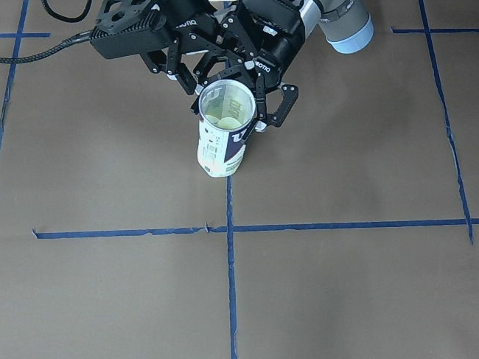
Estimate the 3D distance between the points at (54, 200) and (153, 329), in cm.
27.3
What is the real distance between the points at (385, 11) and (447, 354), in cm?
65.4
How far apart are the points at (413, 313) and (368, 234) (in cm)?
14.1
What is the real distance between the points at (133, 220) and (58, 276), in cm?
14.1
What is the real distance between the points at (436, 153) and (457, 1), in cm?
36.7
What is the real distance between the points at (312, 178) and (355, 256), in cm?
15.1
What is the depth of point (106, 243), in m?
0.816
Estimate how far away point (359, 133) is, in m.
0.920
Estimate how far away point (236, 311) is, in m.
0.781
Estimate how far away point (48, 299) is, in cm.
77.8
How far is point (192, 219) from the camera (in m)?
0.840
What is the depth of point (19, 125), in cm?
89.1
